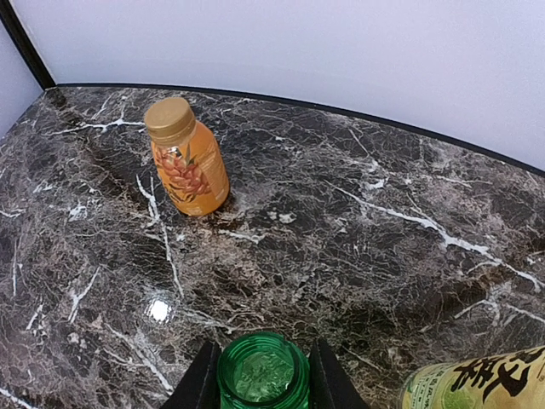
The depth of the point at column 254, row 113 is 15 in.
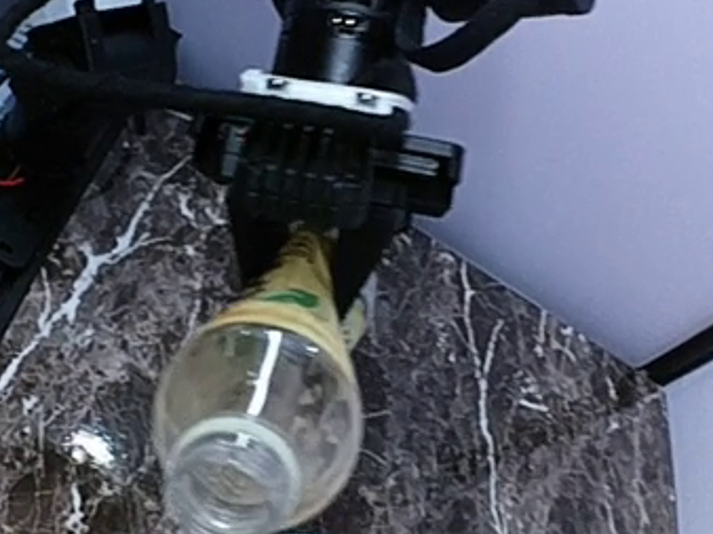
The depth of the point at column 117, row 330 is 18 in.
